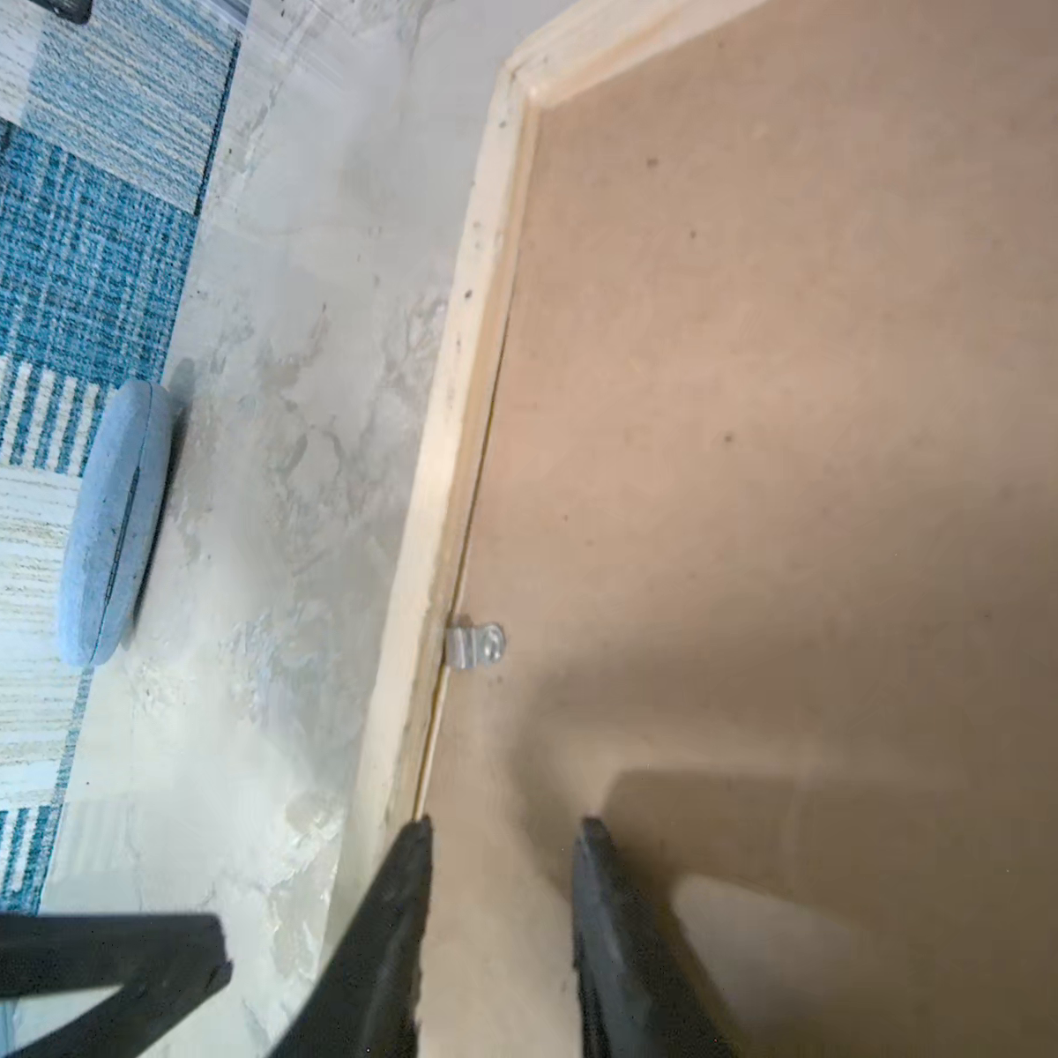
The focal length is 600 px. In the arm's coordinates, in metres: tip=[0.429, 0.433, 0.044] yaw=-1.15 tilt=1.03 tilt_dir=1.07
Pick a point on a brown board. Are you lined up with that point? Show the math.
Brown board: pixel (914, 541)
Going straight down, the gripper lands at: (562, 845)
Offset right in the image ≈ 0.060 m
Offset up in the image ≈ 0.041 m
Image right, in the arm's axes = (cos(yaw), sin(yaw)) = (cos(-1.15), sin(-1.15)) = (0.408, -0.913)
Image up, in the arm's axes = (-sin(yaw), cos(yaw)) = (0.913, 0.408)
Move = offset right × image right + offset up × image up = 0.060 × (0.408, -0.913) + 0.041 × (0.913, 0.408) = (0.062, -0.038) m
Target = tip + move = (0.429, 0.433) + (0.062, -0.038) = (0.491, 0.395) m
Distance to move = √(0.062² + (-0.038)²) = 0.073 m
Lined up (within 0.02 m)? 0.073 ≥ 0.02, so no
